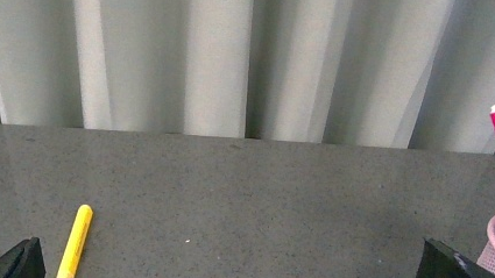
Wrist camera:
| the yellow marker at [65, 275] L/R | left |
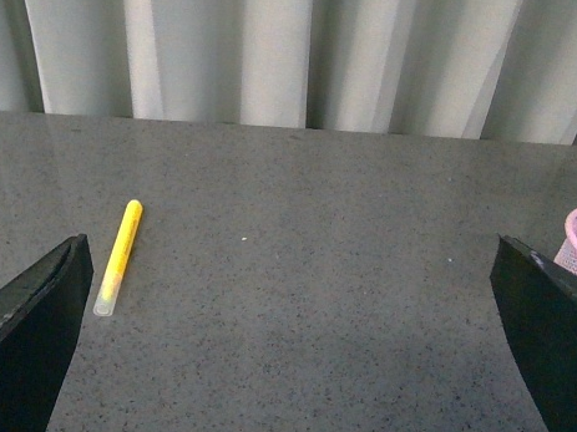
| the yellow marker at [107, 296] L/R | left |
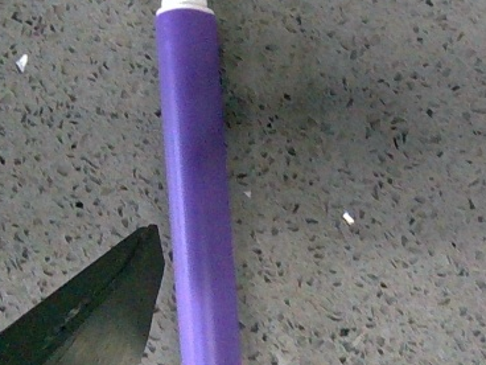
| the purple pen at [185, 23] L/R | left |
